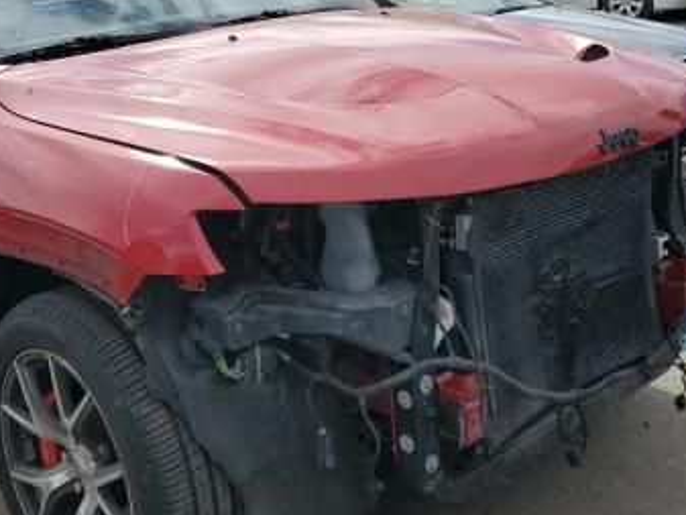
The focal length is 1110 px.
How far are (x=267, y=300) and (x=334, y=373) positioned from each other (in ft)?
0.92

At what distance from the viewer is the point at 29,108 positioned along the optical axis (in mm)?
2778

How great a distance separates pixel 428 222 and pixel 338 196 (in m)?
0.32

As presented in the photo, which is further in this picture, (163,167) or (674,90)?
(674,90)

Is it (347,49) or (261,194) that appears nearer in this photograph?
(261,194)

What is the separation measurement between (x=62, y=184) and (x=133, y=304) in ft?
1.13

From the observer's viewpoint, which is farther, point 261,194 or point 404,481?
point 404,481

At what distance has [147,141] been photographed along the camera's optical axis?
8.14 feet

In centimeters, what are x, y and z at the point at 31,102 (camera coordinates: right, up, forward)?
(-80, 40, 280)

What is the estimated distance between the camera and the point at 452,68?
112 inches

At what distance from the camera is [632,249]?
3.13 m

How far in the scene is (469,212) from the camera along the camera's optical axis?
8.61 ft

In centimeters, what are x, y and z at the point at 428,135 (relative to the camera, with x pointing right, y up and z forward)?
(19, 27, 245)

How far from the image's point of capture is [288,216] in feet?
8.63

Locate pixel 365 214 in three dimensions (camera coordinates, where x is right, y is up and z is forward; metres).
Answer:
(0.05, 0.10, 2.61)

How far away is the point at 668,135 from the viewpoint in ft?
9.53

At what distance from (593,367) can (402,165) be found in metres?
0.99

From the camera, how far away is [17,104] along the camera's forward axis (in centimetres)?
281

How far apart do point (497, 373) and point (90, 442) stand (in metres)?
1.05

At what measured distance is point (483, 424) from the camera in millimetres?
2649

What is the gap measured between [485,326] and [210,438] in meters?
0.71
